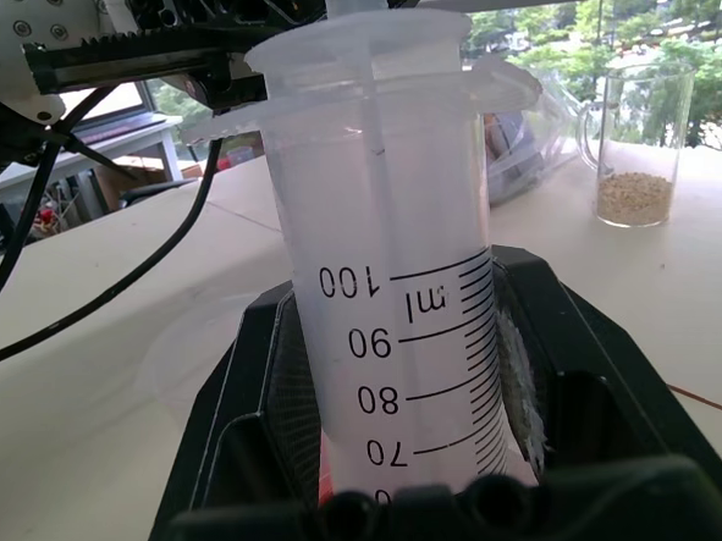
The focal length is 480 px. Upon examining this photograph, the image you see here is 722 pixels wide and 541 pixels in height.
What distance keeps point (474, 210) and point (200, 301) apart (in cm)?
31.8

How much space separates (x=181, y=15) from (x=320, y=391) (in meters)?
0.099

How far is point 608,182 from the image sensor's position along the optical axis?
0.395 m

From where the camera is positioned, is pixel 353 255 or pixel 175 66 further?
pixel 175 66

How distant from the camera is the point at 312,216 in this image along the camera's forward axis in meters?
0.073

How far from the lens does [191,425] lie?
63mm

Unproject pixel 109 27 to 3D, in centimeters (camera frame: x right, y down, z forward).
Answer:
(-10.0, -9.7, 18.6)

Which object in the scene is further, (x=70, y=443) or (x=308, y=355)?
(x=70, y=443)

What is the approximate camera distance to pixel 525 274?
7.8cm

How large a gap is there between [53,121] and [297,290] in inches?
7.72

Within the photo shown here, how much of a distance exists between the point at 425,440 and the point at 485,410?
0.038 ft

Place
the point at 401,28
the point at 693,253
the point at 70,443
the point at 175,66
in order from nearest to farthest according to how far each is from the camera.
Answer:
the point at 401,28 < the point at 175,66 < the point at 70,443 < the point at 693,253

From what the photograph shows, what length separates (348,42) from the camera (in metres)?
0.067

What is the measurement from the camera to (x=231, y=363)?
0.235ft

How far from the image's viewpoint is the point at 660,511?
52mm

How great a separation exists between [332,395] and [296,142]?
0.134 ft

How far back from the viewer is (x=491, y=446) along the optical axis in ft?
0.282

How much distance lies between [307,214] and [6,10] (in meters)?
0.177

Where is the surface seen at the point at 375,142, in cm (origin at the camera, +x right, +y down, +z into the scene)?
(0.2, -1.8, 6.8)

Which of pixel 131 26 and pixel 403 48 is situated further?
pixel 131 26

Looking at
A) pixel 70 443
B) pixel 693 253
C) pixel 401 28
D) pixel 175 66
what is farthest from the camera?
pixel 693 253

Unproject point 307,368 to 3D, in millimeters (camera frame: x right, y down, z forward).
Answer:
(-9, 17, 84)

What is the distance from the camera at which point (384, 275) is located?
7.1cm
